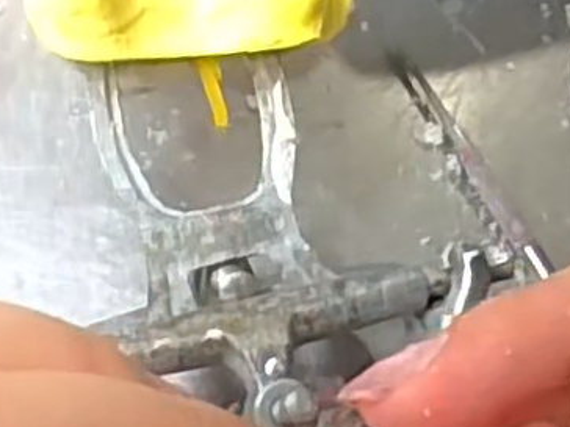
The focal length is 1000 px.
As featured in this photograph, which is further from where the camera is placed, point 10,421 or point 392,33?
point 392,33

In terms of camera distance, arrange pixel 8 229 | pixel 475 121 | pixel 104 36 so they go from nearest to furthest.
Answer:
pixel 104 36
pixel 8 229
pixel 475 121

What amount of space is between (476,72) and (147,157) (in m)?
0.086

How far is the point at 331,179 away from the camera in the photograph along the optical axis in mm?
238

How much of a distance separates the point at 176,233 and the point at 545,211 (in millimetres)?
91

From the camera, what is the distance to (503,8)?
0.268 meters

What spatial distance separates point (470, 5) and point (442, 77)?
0.028 m

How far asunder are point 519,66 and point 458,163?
3.6 cm

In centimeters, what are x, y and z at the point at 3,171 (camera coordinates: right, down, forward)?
(-6.7, -1.0, 23.2)

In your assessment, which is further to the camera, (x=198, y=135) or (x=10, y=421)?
(x=198, y=135)

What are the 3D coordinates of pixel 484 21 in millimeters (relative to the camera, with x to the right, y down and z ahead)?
(52, -51, 265)

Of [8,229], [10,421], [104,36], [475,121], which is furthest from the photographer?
[475,121]

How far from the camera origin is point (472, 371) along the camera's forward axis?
0.113 m

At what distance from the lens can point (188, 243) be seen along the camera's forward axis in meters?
0.197

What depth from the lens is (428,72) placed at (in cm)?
25.4

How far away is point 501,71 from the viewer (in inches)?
10.08

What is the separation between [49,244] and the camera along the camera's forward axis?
0.733 feet

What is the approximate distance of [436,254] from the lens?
23.0 cm

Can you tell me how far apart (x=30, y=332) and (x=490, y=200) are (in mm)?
145

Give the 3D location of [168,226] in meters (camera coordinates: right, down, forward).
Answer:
(-0.023, 0.002, 0.197)

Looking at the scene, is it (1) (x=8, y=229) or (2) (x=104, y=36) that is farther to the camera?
(1) (x=8, y=229)

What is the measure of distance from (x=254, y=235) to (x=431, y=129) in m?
0.066

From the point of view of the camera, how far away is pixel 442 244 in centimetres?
23.1
